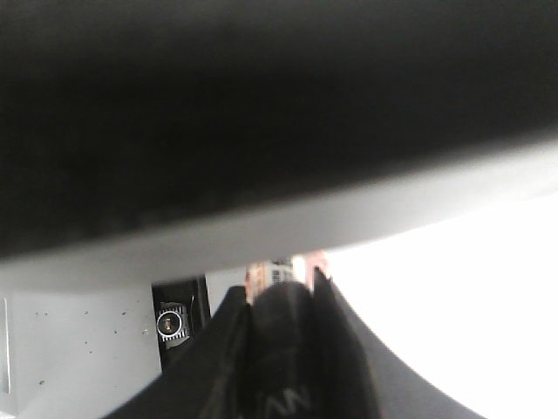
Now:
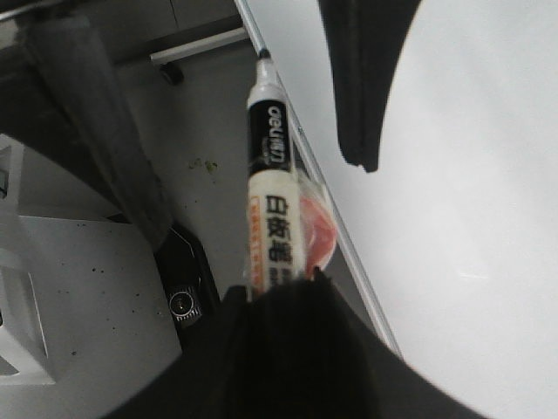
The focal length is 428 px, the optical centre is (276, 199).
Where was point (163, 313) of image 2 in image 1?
[149, 331]
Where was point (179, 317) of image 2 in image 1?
[164, 337]
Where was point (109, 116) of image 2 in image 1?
moved
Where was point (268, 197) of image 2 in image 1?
moved
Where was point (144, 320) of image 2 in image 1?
[126, 342]
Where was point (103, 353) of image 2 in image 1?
[74, 381]
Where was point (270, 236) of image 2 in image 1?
moved
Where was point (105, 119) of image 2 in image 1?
moved
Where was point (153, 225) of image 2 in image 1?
moved
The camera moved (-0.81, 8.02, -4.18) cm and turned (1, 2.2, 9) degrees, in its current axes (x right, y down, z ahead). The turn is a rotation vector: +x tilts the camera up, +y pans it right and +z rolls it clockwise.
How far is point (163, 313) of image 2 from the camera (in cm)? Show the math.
In image 1: (149, 331)
Lens distortion: small
Corrected for the turn = (149, 331) rotated by (-1, -2.2, -9) degrees = (153, 361)
Parallax in y = 361 - 313 = 48 px
Pixels from centre = 361 - 199 = 162 px
Depth = (focal length * move down - pixels from centre * move ahead) / parallax = (428 * 8.02 - 162 * (-4.18)) / 48 = (3432.56 - (-677.16)) / 48 = 4109.72 / 48 = 85.6 cm
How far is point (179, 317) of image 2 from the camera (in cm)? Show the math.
In image 1: (164, 337)
Lens distortion: small
Corrected for the turn = (164, 337) rotated by (-1, -2.2, -9) degrees = (170, 364)
Parallax in y = 364 - 317 = 47 px
Pixels from centre = 364 - 199 = 165 px
Depth = (focal length * move down - pixels from centre * move ahead) / parallax = (428 * 8.02 - 165 * (-4.18)) / 47 = (3432.56 - (-689.7)) / 47 = 4122.26 / 47 = 87.7 cm
